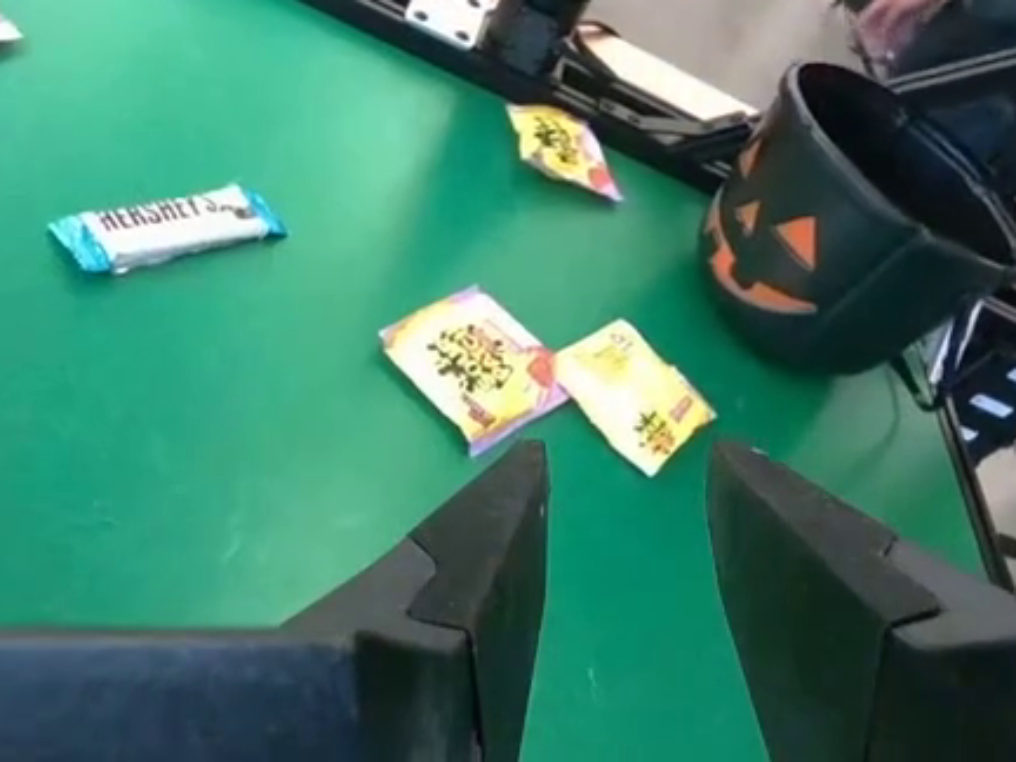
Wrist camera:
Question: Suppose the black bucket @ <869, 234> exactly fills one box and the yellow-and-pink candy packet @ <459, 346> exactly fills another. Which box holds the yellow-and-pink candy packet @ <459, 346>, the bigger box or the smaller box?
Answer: the smaller box

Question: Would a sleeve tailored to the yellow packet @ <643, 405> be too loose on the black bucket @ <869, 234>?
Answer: no

